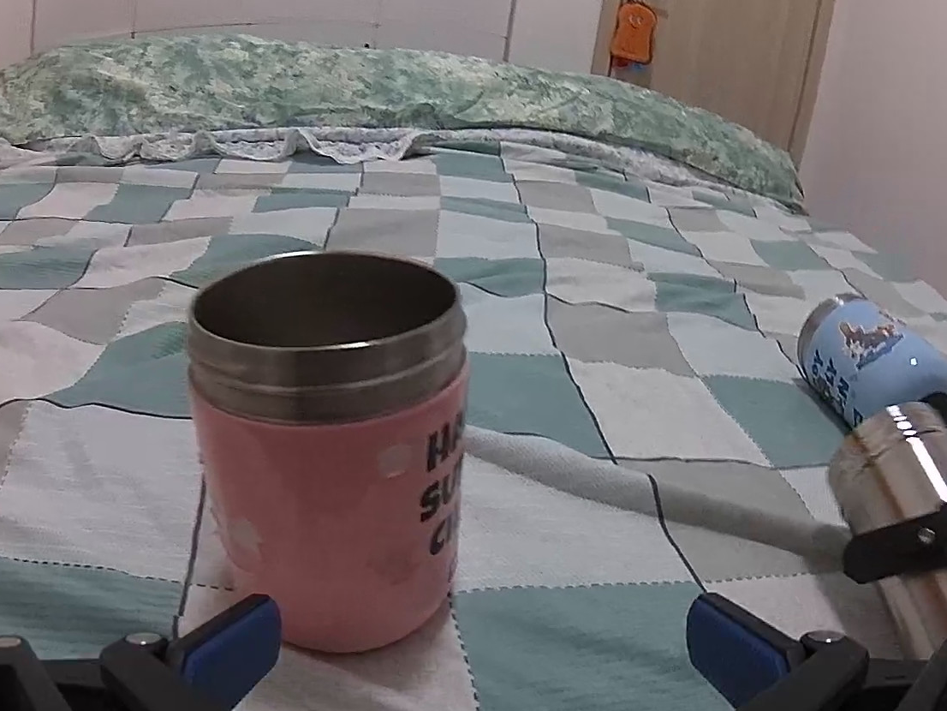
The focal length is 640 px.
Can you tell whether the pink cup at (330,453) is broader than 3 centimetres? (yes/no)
Yes
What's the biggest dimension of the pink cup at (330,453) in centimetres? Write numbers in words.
Thirteen centimetres
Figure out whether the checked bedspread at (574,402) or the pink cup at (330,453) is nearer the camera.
The pink cup
